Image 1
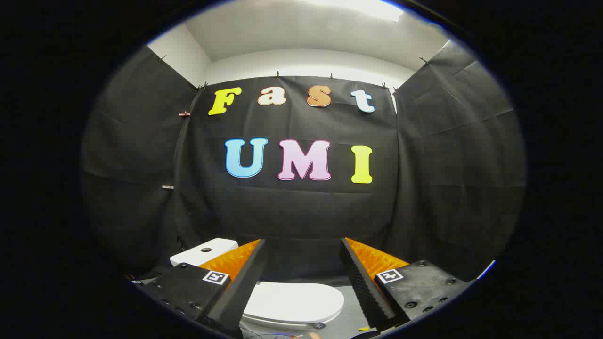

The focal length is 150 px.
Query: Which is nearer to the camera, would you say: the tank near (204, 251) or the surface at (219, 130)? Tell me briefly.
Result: Closer: the tank near (204, 251)
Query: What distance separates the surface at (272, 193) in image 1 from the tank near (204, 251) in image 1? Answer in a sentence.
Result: My estimate is 61.1 cm.
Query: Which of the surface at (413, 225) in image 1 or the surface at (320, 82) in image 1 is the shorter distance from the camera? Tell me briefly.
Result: Looks like the surface at (413, 225) in image 1.
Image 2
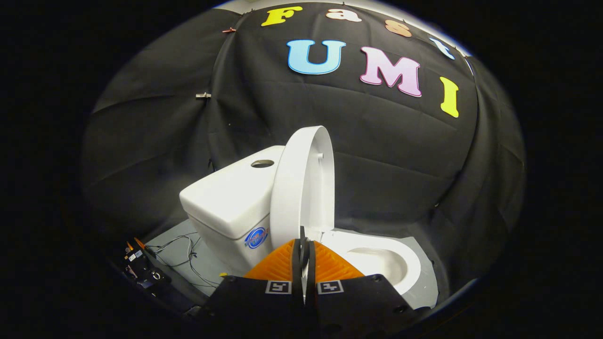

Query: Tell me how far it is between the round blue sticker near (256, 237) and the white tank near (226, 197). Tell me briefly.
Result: About 6.9 cm.
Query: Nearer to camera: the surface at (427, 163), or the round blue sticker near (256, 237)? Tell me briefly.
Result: Should be the round blue sticker near (256, 237).
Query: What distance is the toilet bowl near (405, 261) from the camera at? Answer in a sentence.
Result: The depth is 35.8 cm.
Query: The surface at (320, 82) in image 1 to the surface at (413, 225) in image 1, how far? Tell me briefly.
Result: Around 152.3 cm.
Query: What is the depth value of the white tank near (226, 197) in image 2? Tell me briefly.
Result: 16.0 cm.
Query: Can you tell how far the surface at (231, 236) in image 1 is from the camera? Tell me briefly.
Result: Approximately 92.9 cm.
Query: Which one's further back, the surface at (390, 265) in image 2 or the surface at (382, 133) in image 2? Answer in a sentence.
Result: It would be the surface at (382, 133) in image 2.
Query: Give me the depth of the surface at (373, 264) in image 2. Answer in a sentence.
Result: The surface at (373, 264) in image 2 sits about 43.3 cm away.
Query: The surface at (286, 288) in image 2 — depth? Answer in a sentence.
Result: I'd estimate 6.1 cm.
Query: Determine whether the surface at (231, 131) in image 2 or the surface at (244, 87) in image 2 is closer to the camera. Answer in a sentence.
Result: I'd say the surface at (244, 87) in image 2.
